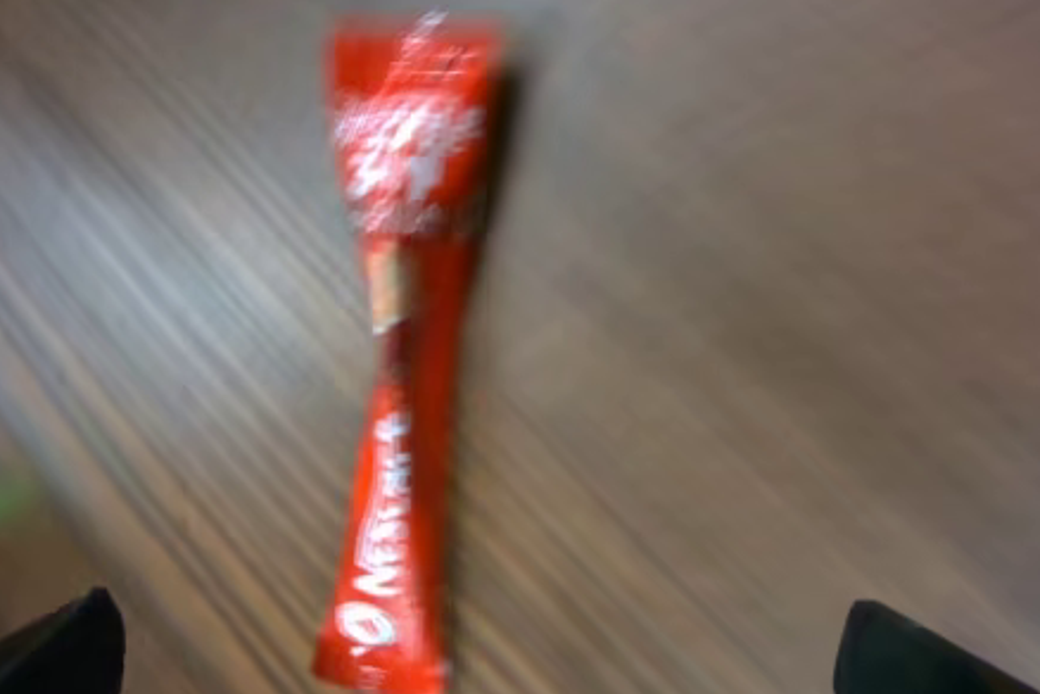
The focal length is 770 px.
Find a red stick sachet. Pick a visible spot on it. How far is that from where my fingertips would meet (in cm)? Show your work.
Where the fingertips would meet: at (477, 637), depth ≈ 9.5 cm
Red stick sachet: at (416, 72), depth ≈ 14.8 cm
Ahead = object depth − fingertip depth = 14.8 − 9.5 = 5.3 cm
Right of the fingertips ≈ -1.2 cm
Down from the fingertips ≈ -8.9 cm
Straight-line distance = √(ahead² + right² + down²) = √(5.3² + (-1.2)² + (-8.9)²) = 10.4 cm
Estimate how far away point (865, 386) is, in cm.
14.1
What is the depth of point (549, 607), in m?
0.179
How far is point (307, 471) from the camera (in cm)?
20.0
